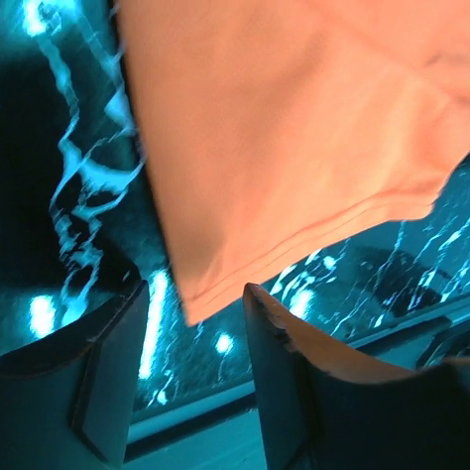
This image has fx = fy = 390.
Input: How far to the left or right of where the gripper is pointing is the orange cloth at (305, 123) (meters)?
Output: 0.043 m to the right.
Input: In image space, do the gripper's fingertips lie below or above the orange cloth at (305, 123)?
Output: Below.
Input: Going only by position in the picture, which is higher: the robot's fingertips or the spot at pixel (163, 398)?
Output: The robot's fingertips.
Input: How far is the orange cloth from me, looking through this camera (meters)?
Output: Roughly 0.148 m.
